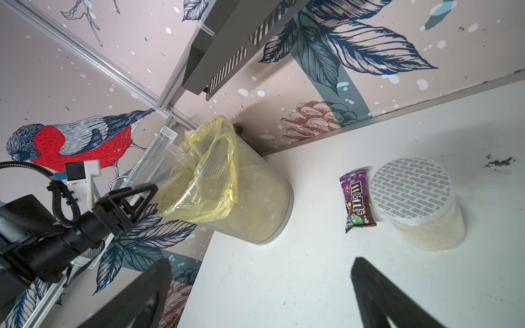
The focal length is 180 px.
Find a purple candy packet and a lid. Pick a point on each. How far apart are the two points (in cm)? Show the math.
Purple candy packet: pixel (354, 187), depth ≈ 39.4 cm
Lid: pixel (411, 185), depth ≈ 23.1 cm
Offset across the image ≈ 2.6 cm
Depth offset = 39.4 - 23.1 = 16.3 cm
Total distance = sqrt(offset across the image^2 + depth offset^2) = sqrt(2.6^2 + 16.3^2) = 16.5 cm
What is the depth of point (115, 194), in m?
0.344
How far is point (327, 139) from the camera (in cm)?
55.6
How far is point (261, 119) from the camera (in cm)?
67.6
